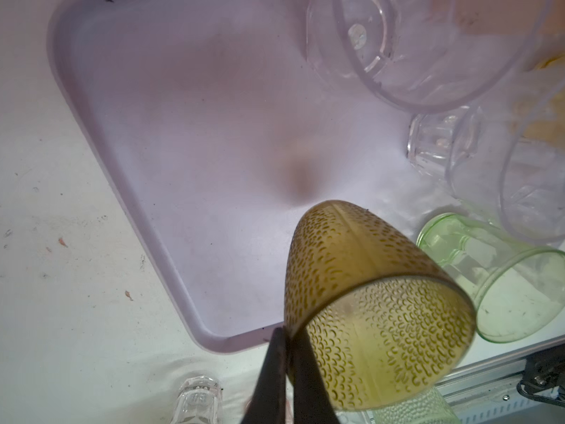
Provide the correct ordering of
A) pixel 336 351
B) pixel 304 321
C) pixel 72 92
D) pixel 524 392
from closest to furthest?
pixel 304 321 < pixel 336 351 < pixel 72 92 < pixel 524 392

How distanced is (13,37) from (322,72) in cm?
18.5

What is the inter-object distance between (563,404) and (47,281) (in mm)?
666

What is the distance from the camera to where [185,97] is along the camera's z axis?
6.22 inches

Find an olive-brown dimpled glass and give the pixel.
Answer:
(369, 293)

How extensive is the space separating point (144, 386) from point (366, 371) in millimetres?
255

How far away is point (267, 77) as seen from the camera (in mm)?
159

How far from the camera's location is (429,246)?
203 millimetres

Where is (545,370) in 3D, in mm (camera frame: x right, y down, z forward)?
(361, 203, 320)

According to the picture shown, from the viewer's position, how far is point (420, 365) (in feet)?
0.347

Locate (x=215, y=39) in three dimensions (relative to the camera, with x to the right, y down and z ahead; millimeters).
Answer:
(-42, -101, 148)

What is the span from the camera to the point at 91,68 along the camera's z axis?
14.7cm

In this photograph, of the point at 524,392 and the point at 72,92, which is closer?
the point at 72,92

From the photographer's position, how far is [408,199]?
0.205m

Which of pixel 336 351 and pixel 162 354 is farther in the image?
pixel 162 354

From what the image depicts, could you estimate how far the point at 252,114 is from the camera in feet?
0.545

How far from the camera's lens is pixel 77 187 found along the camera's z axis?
174 mm

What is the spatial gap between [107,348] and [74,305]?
0.053m
